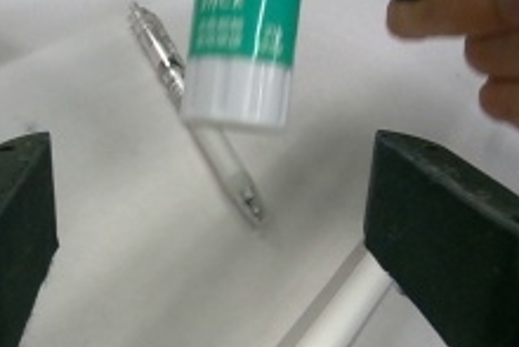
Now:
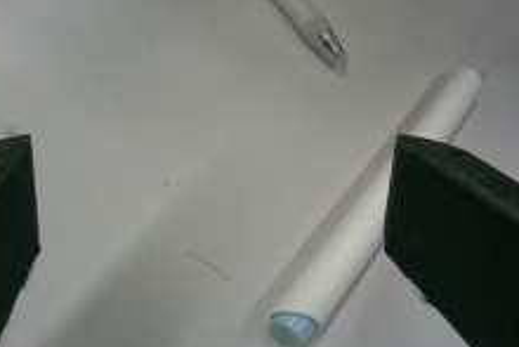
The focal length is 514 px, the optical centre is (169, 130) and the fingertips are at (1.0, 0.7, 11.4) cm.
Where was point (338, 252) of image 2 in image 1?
out of view
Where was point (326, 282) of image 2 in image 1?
out of view
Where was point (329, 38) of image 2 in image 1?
[250, 196]
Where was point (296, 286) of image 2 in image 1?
out of view
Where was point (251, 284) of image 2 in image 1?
out of view
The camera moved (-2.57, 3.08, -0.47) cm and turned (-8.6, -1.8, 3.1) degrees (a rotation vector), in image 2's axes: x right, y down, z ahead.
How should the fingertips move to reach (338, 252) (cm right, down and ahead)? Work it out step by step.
In image 1: out of view, so can't triangulate
Depth ≈ 15.3 cm
Right of the camera = (x − centre x) × depth / focal length = (338 − 169) × 15.3 / 514 = 5.0 cm
Down from the camera = (y − centre y) × depth / focal length = (252 − 130) × 15.3 / 514 = 3.6 cm
Offset = (right, down, depth) − fingertips = (5.0, 3.6, 15.3) − (1.0, 0.7, 11.4) = (4.0, 2.9, 3.9) cm
If I closed now, would that point be between the fingertips? no
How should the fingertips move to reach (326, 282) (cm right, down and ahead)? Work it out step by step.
In image 1: out of view, so can't triangulate
Depth ≈ 14.5 cm
Right of the camera = (x − centre x) × depth / focal length = (326 − 169) × 14.5 / 514 = 4.4 cm
Down from the camera = (y − centre y) × depth / focal length = (282 − 130) × 14.5 / 514 = 4.3 cm
Offset = (right, down, depth) − fingertips = (4.4, 4.3, 14.5) − (1.0, 0.7, 11.4) = (3.4, 3.6, 3.1) cm
If I closed now, would that point be between the fingertips? no
